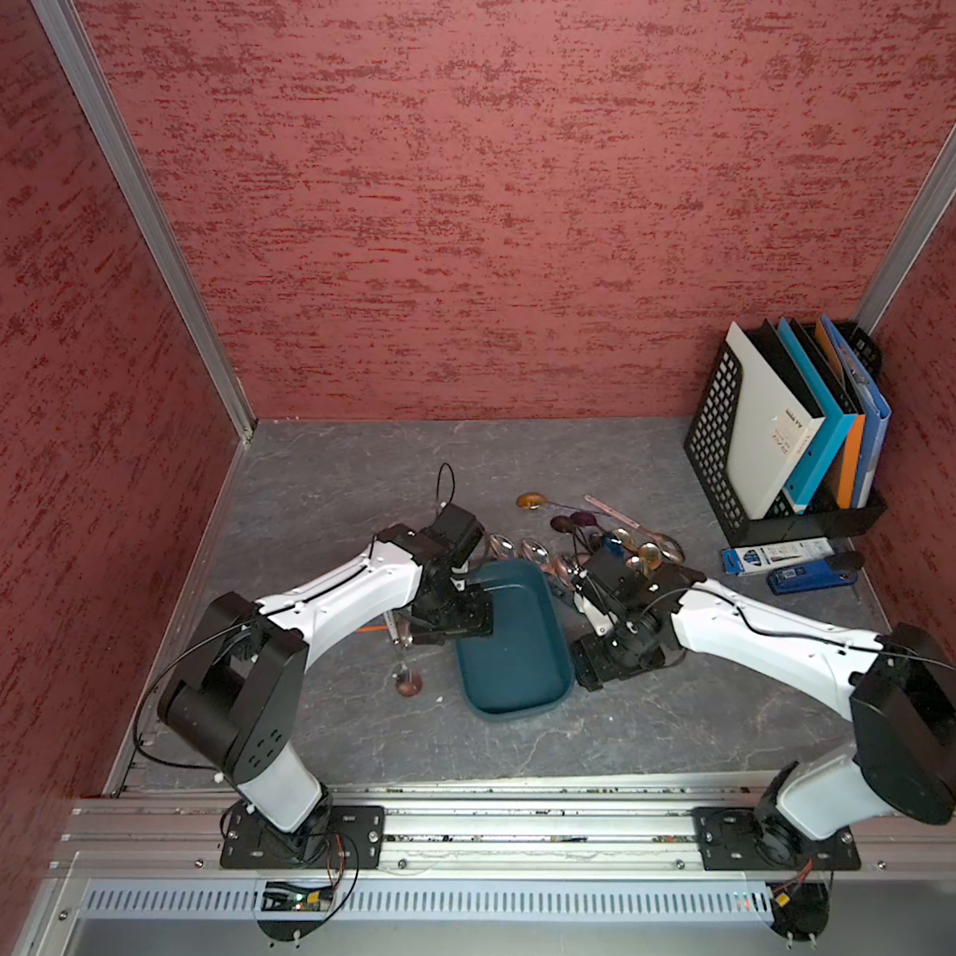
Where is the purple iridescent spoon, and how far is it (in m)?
(579, 519), 1.077 m
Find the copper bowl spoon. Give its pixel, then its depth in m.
(409, 683), 0.865 m
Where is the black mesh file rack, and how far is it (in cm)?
(715, 444), 106.7 cm
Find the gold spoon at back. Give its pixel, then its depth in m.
(535, 500), 1.113 m
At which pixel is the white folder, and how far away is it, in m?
(771, 424), 0.872 m
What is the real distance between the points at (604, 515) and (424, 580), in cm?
52.7
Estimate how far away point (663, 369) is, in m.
1.162
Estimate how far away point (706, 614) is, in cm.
57.3
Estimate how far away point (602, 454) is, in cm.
118.5
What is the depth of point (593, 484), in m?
1.137
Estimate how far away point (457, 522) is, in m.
0.738
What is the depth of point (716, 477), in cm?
107.3
